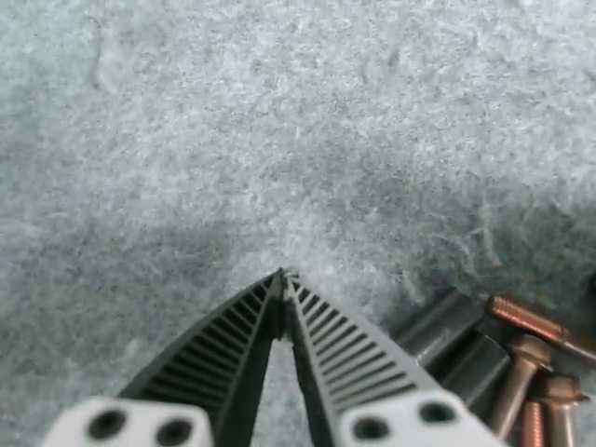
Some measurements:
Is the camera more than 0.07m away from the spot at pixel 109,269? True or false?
True
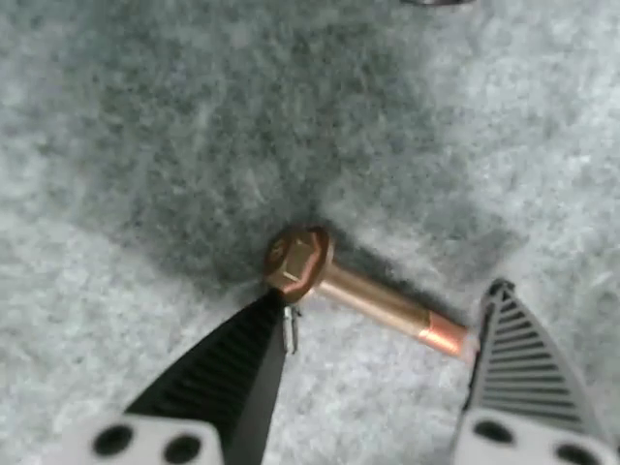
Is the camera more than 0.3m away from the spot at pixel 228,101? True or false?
False
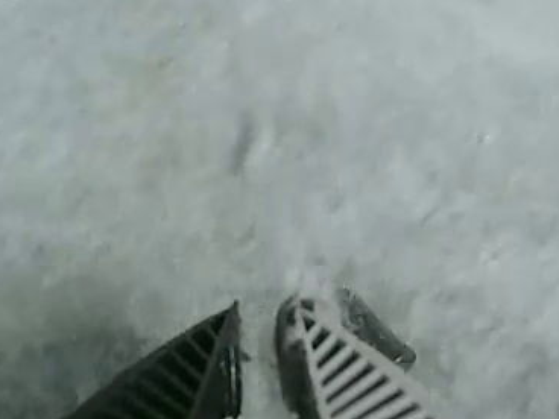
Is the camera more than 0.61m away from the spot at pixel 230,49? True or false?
False
